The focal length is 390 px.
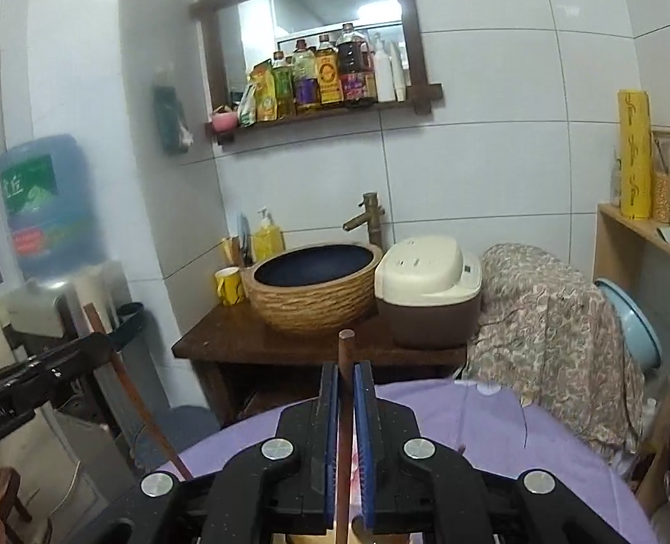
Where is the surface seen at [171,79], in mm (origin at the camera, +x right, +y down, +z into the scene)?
(-508, -593, 1020)

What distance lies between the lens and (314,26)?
1050 millimetres

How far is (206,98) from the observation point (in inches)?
47.52

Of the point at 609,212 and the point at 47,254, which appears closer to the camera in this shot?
the point at 47,254

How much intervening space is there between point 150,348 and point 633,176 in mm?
1510

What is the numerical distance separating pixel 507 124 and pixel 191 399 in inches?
51.76

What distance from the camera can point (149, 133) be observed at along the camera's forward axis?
952mm

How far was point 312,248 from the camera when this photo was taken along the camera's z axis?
1203 mm

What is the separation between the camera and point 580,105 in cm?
93.2

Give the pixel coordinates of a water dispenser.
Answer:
(47, 208)

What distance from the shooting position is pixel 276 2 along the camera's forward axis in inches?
40.85

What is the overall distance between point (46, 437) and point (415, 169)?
4.968ft

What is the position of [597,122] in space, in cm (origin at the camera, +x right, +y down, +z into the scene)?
(80.4, -46.6, 93.4)

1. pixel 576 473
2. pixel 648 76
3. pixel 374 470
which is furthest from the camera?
pixel 648 76

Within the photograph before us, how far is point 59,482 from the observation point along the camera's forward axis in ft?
3.05

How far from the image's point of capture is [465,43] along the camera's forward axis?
0.96m

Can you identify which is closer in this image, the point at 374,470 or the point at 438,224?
the point at 374,470

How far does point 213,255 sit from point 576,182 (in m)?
1.21

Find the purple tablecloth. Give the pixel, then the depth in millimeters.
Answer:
(502, 435), 523 millimeters
